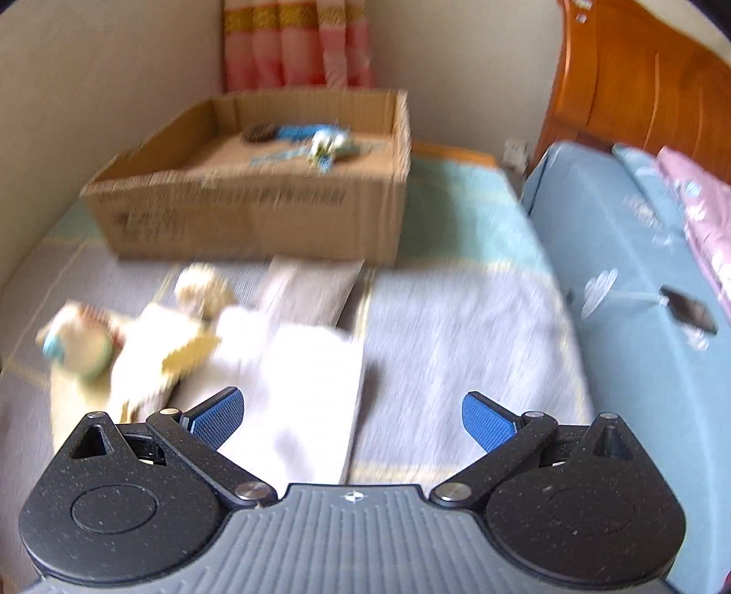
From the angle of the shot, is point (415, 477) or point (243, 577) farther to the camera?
point (415, 477)

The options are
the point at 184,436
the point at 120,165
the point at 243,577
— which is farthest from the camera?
the point at 120,165

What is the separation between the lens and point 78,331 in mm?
151

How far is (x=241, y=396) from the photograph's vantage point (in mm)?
121

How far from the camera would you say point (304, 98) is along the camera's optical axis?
13.89 inches

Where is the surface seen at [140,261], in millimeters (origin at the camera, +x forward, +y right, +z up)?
(250, -184, 45)

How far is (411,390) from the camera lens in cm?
18.4

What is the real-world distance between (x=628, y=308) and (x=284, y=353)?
0.600m

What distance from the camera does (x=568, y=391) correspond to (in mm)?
178

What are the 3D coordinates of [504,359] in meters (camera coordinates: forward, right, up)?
(0.193, 0.092, -0.028)

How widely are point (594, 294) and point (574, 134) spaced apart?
57.4 cm

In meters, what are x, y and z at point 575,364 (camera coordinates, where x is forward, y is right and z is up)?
(0.195, 0.151, -0.034)

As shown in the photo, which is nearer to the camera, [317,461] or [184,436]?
[184,436]

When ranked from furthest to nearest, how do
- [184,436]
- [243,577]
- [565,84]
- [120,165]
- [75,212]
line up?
1. [565,84]
2. [75,212]
3. [120,165]
4. [184,436]
5. [243,577]

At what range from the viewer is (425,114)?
1009mm

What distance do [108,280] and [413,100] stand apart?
109.3 cm

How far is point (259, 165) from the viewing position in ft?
1.050

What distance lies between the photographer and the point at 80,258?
25.7cm

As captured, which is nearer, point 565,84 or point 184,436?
point 184,436

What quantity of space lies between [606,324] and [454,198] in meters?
0.465

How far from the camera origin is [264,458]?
0.502 feet

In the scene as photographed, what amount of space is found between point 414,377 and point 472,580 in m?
0.155

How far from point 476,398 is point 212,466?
9.4 centimetres
